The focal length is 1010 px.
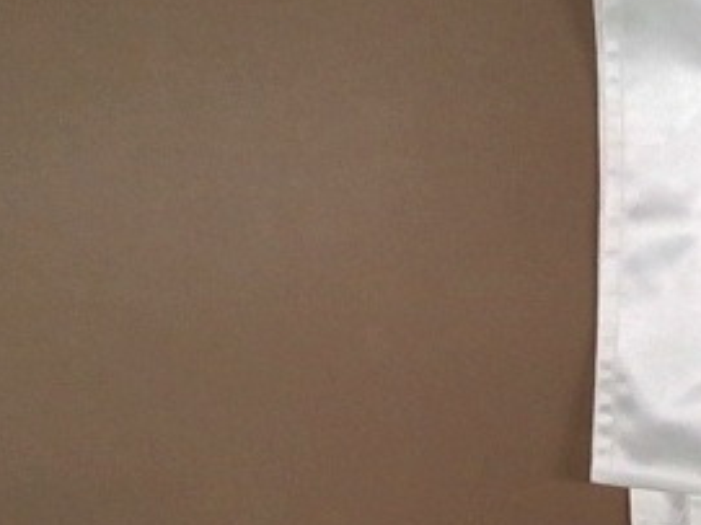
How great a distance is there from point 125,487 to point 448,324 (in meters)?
0.217

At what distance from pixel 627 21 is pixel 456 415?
0.238 meters

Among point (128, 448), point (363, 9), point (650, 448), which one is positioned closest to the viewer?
point (650, 448)

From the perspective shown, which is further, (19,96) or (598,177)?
(19,96)

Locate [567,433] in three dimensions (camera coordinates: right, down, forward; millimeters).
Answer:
(123, 97, 556)

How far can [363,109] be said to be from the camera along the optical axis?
57.8 centimetres

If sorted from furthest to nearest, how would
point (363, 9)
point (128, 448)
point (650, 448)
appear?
point (128, 448) → point (363, 9) → point (650, 448)

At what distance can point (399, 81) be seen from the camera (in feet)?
1.881

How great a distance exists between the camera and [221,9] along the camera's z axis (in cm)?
59.6

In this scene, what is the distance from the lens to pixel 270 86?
1.937 ft

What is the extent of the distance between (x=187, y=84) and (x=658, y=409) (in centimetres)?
32.3

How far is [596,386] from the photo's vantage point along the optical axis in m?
0.548

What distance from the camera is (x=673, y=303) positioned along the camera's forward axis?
538 mm

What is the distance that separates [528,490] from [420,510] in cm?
6.5

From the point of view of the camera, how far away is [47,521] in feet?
2.062

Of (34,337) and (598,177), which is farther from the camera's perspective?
(34,337)

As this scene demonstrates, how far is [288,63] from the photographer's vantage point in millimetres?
588

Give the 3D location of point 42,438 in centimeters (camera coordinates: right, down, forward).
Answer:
(-17.9, 10.5, 62.8)

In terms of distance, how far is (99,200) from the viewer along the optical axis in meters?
0.615

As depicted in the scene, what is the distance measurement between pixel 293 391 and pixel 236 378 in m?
0.034

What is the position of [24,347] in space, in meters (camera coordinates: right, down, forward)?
(-0.187, 0.052, 0.628)

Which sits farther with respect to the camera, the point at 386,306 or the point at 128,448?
the point at 128,448

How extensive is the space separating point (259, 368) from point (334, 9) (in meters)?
0.208
